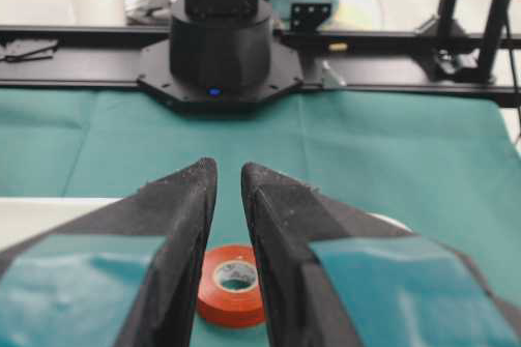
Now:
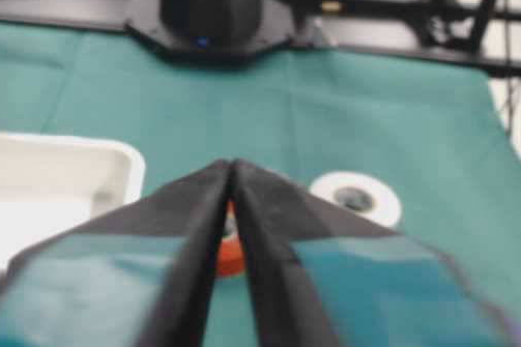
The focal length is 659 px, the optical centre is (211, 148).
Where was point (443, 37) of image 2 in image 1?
[452, 69]
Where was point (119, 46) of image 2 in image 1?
[134, 102]
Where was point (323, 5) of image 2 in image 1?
[331, 46]
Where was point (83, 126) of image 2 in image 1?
[102, 185]
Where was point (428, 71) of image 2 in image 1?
[439, 105]
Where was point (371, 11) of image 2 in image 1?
[378, 49]
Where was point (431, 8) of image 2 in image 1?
[438, 41]
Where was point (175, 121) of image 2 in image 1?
hidden
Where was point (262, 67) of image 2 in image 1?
[274, 113]
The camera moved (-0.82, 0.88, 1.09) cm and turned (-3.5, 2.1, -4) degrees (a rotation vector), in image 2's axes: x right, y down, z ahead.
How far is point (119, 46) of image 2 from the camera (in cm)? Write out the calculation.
In image 1: (134, 102)
Lens distortion: small
With the camera's turn undone = (134, 102) rotated by (3.5, -2.1, 4) degrees = (114, 55)
Disparity in y = 55 − 46 = 9 px, too small to triangulate
Depth ≈ 77.9 cm
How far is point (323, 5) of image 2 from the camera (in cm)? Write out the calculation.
In image 1: (331, 46)
Lens distortion: small
With the camera's turn undone = (331, 46) rotated by (3.5, -2.1, 4) degrees = (316, 13)
Disparity in y = 13 − 5 = 8 px, too small to triangulate
Depth ≈ 91.8 cm
